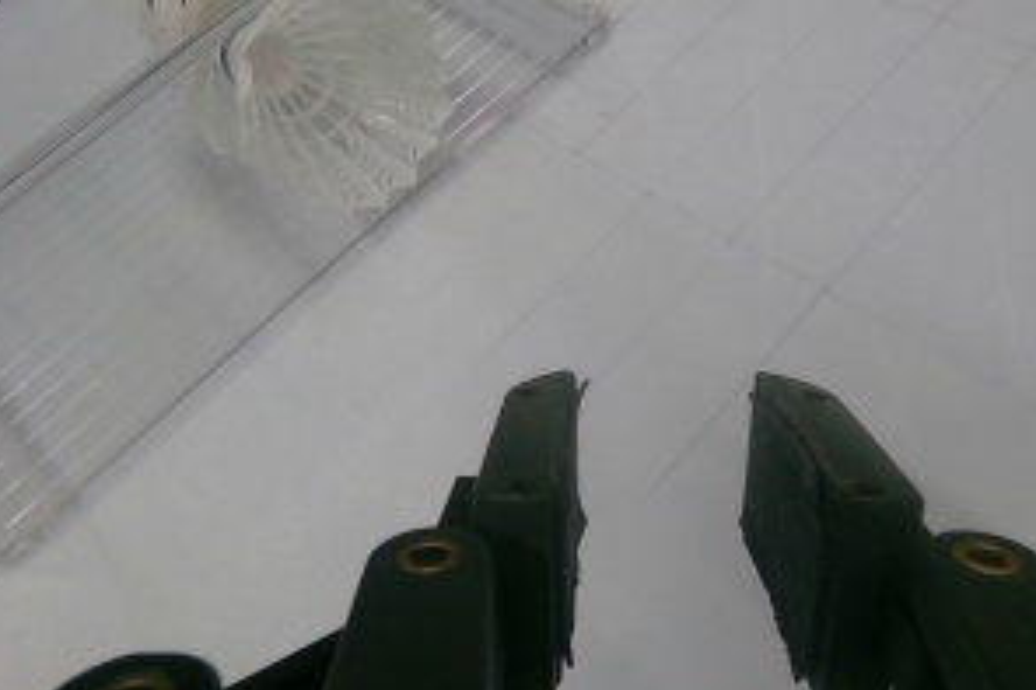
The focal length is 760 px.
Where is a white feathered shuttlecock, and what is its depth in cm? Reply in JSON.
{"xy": [320, 96], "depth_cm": 26.1}
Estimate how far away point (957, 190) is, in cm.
20.3
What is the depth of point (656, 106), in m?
0.238
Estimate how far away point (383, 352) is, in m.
0.215
